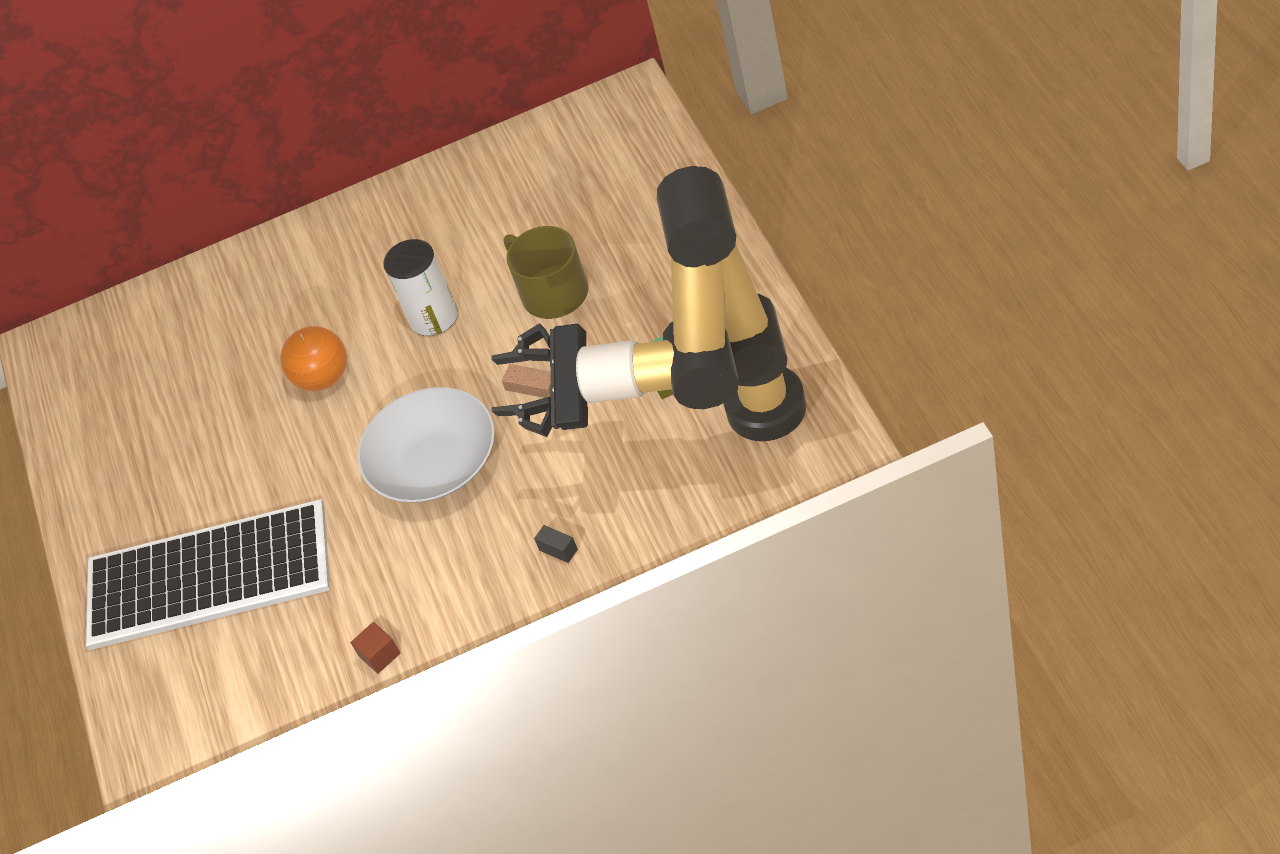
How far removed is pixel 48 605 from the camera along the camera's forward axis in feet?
11.72

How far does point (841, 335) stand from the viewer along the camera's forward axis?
358.5 cm

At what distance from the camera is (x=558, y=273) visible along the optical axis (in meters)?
2.46

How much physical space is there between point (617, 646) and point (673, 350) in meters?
0.40

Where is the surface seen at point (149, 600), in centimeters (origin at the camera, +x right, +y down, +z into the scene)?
(-58.9, 20.8, 235.2)

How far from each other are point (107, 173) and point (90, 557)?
0.52 meters

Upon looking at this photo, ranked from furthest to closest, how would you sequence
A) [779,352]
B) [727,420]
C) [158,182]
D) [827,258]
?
[827,258] → [158,182] → [727,420] → [779,352]

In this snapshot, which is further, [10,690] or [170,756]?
[10,690]

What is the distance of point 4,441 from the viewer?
3840mm

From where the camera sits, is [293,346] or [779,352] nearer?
[779,352]

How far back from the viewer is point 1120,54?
3.87 m

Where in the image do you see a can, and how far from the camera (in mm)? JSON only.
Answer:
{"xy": [420, 287], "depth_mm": 2464}

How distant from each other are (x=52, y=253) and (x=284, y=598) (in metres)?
0.65

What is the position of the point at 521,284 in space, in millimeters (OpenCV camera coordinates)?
(-150, -180, 2480)

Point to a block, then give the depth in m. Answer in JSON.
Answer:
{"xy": [556, 543], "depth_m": 2.270}

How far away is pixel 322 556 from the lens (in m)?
2.34

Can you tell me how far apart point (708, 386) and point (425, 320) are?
19.89 inches

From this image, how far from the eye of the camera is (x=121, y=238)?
2.66 metres

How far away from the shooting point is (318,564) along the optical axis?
92.06 inches
